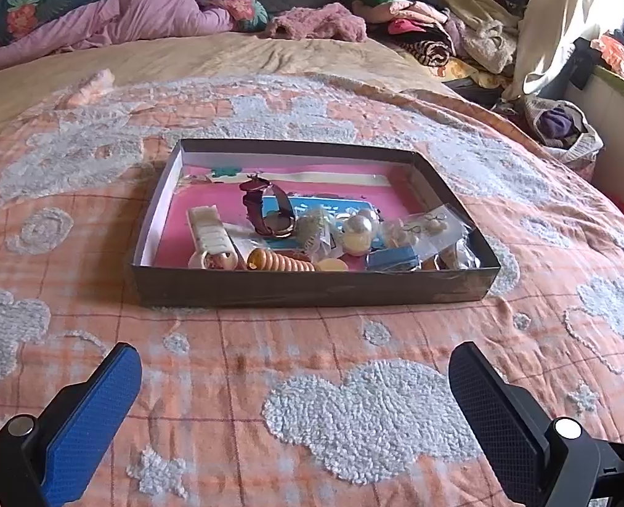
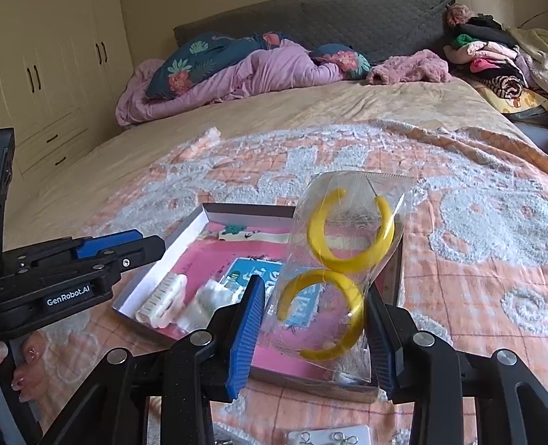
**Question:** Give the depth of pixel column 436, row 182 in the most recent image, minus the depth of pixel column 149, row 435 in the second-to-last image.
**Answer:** 239 millimeters

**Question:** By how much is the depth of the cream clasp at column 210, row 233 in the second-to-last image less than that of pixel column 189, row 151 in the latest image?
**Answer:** 476 millimeters

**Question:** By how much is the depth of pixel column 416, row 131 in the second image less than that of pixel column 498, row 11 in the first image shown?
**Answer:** 914 millimeters

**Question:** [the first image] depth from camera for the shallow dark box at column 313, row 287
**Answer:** Around 279 millimeters

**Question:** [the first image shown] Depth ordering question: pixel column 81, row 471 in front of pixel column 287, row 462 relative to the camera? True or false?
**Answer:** True

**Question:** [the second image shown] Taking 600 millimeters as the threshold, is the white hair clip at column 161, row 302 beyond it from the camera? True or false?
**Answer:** False

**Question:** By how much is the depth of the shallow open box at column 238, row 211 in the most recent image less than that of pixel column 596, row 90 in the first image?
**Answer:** 962 millimeters

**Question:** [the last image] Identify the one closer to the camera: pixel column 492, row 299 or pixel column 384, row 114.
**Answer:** Pixel column 492, row 299

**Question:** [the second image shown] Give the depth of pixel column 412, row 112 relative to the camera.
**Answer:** Around 776 millimeters

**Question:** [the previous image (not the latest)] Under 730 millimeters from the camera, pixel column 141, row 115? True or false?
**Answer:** True

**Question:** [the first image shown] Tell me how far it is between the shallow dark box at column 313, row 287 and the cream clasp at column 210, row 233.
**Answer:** Around 89 millimeters

